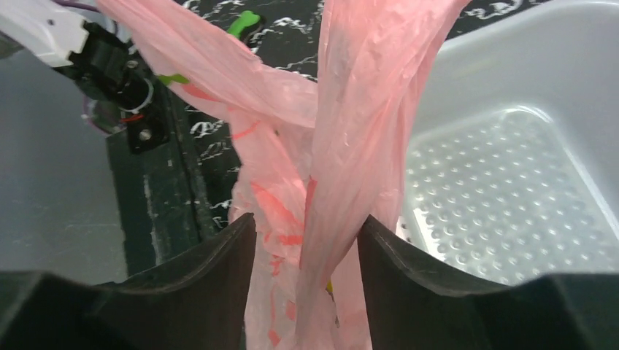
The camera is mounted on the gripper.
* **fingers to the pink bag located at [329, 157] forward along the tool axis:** 0.8 centimeters
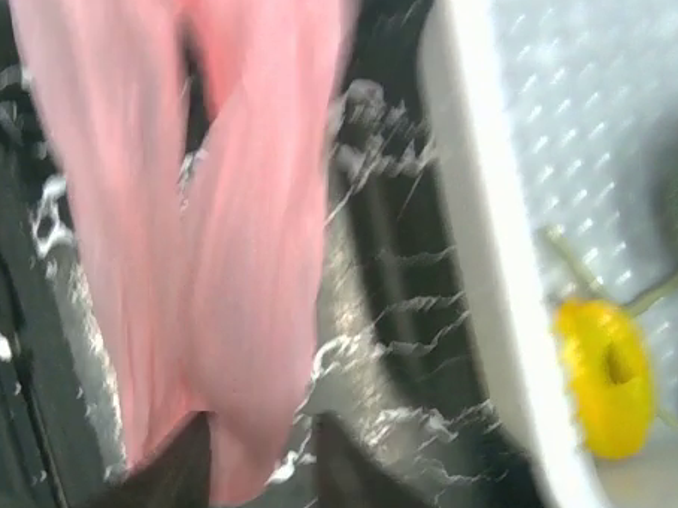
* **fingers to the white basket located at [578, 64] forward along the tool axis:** 28.4 centimeters
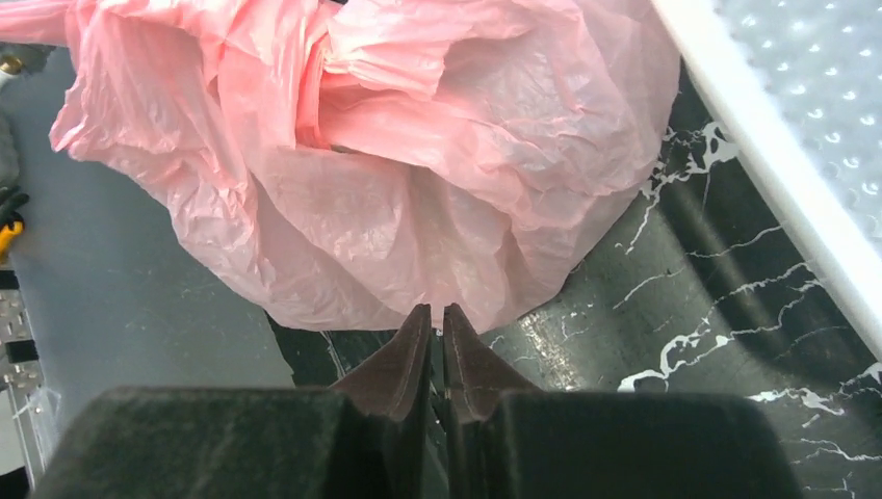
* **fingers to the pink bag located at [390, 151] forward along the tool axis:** 3.6 centimeters
